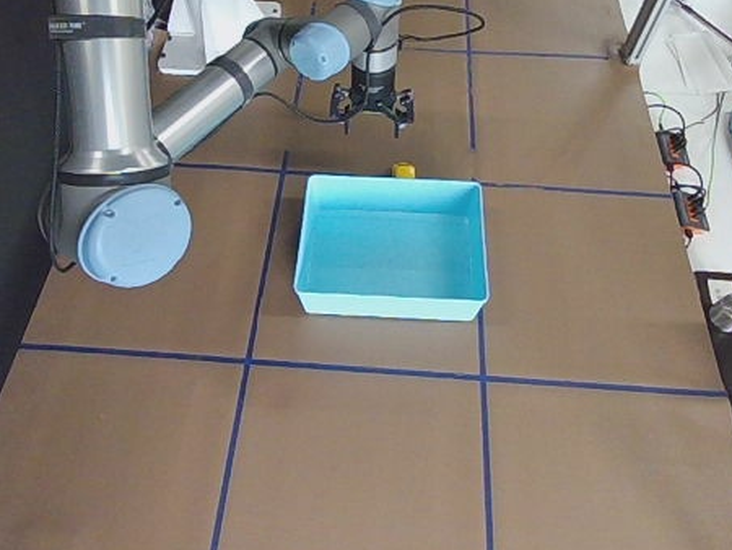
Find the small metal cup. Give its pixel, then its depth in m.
(729, 313), 1.082 m
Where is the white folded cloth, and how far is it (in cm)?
(695, 61), 159.2 cm
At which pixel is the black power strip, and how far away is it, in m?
(692, 217), 1.276 m
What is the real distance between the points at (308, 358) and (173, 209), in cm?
47.4
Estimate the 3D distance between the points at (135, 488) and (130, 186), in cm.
54.7
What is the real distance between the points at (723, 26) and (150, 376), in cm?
169.3
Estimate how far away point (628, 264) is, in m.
1.130
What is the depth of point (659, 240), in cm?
116.0
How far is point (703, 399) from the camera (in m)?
0.983
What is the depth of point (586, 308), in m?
1.083
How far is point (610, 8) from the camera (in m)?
1.562
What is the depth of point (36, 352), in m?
1.032
